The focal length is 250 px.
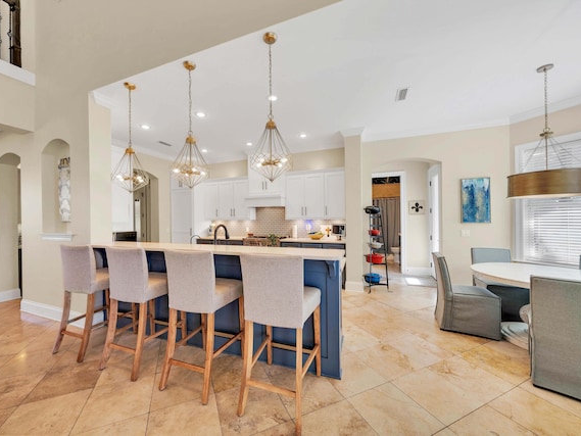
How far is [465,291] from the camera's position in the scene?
295 cm

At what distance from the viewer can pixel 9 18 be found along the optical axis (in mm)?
3403

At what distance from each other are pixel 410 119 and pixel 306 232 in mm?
2919

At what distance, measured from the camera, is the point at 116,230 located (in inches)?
140

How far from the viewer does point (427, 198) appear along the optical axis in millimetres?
5886

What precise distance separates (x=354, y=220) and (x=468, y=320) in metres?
2.15

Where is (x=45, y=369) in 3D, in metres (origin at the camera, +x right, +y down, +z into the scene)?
(-2.20, 1.36, 2.14)

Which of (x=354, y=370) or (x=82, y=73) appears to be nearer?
(x=354, y=370)

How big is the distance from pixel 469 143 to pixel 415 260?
2.85 meters

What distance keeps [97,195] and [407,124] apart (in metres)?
4.79

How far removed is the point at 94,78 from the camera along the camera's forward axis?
2927mm

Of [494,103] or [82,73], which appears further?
[494,103]

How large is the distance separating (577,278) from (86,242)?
5.20 meters

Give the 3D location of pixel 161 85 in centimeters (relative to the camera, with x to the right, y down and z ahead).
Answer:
(-157, -161, 295)

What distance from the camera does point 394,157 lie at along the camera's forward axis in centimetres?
472

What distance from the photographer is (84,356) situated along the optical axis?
2.30 meters

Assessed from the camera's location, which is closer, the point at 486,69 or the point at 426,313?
the point at 486,69

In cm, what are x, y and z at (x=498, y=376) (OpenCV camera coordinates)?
(174, 133, 214)

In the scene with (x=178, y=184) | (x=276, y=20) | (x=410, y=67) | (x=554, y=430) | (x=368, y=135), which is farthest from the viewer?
(x=178, y=184)

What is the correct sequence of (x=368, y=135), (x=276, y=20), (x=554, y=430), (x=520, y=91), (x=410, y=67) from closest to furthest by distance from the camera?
(x=554, y=430) → (x=276, y=20) → (x=410, y=67) → (x=520, y=91) → (x=368, y=135)

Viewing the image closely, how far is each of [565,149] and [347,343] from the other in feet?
13.3

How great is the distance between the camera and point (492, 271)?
108 inches

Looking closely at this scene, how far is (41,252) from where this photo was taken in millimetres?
3293
